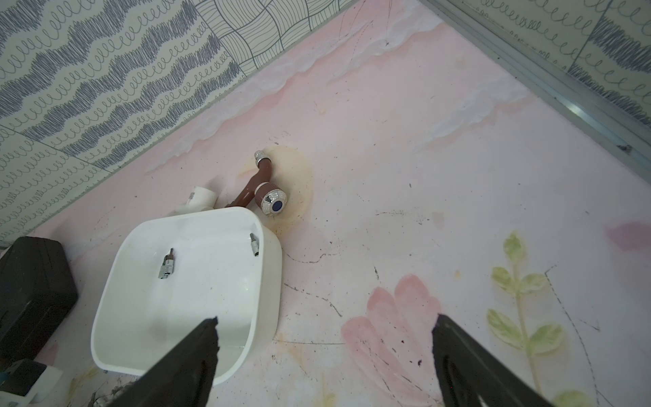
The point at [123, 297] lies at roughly 31.6 cm from the camera.
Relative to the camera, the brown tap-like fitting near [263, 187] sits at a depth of 30.8 cm.
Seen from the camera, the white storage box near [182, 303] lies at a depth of 32.7 cm.
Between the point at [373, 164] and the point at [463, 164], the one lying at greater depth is the point at [373, 164].
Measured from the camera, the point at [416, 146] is 28.9 cm away.
